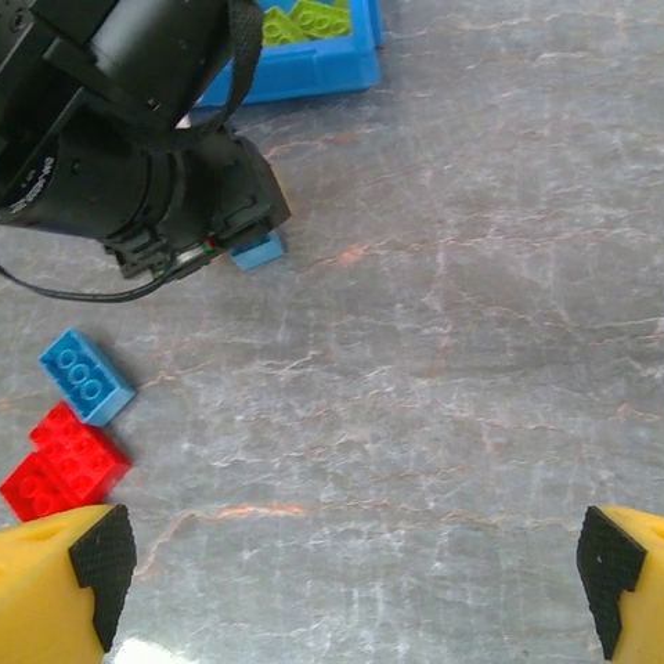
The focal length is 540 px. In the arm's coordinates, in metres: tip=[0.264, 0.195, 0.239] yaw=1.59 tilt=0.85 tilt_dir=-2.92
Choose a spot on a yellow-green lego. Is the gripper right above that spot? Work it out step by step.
Yellow-green lego: at (321, 21)
Going straight down, the gripper lands at: (445, 537)
Gap right in the picture ≈ -0.071 m
Gap up in the picture ≈ 0.386 m
Picture right, in the arm's axes = (cos(yaw), sin(yaw)) = (cos(1.59), sin(1.59)) = (-0.019, 1.000)
Picture up, in the arm's axes = (-sin(yaw), cos(yaw)) = (-1.000, -0.019)
Move = gap right × picture right + gap up × picture up = -0.071 × (-0.019, 1.000) + 0.386 × (-1.000, -0.019) = (-0.385, -0.078) m
New position = tip + move = (0.264, 0.195) + (-0.385, -0.078) = (-0.121, 0.117) m
Length of the move = √((-0.385)² + (-0.078)²) = 0.393 m
Lined up (within 0.02 m)? 0.393 ≥ 0.02, so no
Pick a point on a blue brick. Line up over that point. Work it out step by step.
Blue brick: at (93, 388)
Going straight down, the gripper lands at: (445, 537)
Gap right in the picture ≈ -0.222 m
Gap up in the picture ≈ 0.093 m
Picture right, in the arm's axes = (cos(yaw), sin(yaw)) = (cos(1.59), sin(1.59)) = (-0.019, 1.000)
Picture up, in the arm's axes = (-sin(yaw), cos(yaw)) = (-1.000, -0.019)
Move = gap right × picture right + gap up × picture up = -0.222 × (-0.019, 1.000) + 0.093 × (-1.000, -0.019) = (-0.089, -0.224) m
New position = tip + move = (0.264, 0.195) + (-0.089, -0.224) = (0.175, -0.029) m
Length of the move = √((-0.089)² + (-0.224)²) = 0.241 m
Lined up to begin with (within 0.02 m)? 0.241 ≥ 0.02, so no
